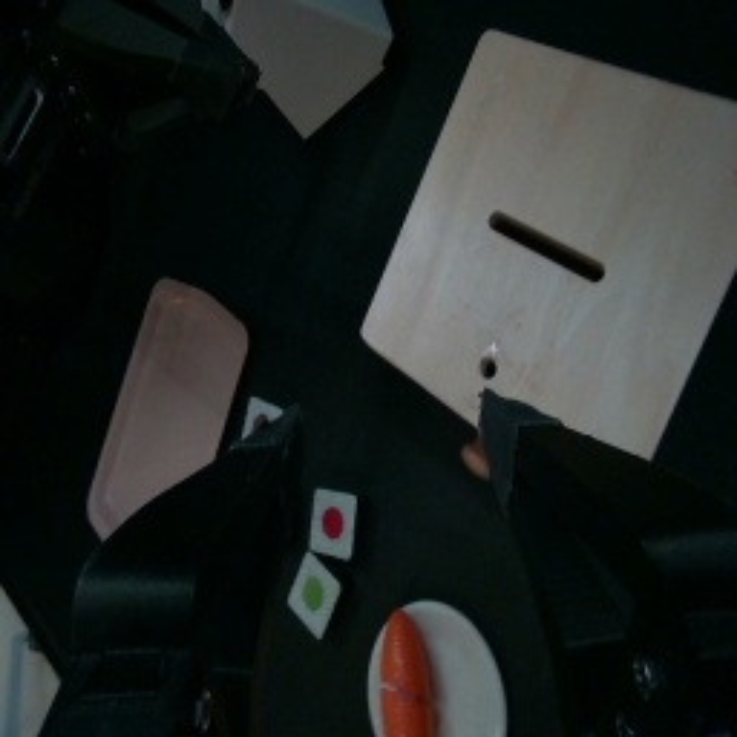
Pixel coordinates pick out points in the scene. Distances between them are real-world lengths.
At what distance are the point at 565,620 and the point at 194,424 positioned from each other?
37.9 centimetres

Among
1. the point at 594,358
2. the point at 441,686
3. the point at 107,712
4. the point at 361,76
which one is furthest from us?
the point at 361,76

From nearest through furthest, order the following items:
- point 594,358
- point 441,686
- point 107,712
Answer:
point 107,712 < point 594,358 < point 441,686

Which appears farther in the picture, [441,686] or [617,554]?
[441,686]

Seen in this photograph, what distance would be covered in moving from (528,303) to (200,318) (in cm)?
32.8

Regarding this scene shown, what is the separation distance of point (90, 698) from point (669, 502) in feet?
0.32

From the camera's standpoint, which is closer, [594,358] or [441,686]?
[594,358]

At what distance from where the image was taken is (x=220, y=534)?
3.14 inches

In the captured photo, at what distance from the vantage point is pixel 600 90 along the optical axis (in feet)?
0.69

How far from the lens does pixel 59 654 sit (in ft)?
1.51

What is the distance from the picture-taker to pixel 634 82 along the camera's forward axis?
7.98 inches

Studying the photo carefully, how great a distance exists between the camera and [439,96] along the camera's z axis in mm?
359

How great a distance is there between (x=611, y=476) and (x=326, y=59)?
36.3 cm

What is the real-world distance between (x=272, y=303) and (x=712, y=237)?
31.7 cm

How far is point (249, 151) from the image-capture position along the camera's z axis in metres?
0.45

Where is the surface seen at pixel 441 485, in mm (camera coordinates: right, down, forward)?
(49, 61, 312)

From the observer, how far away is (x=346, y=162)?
391 millimetres

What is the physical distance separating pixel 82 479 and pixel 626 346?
0.53m

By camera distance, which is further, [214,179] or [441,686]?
[214,179]

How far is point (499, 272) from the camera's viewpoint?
0.22 m

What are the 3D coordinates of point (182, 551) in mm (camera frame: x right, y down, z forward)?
(-31, 23, 75)

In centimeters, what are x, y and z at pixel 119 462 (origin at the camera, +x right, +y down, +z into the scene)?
(-25.7, 7.3, 45.8)

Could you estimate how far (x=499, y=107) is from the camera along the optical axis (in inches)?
9.11
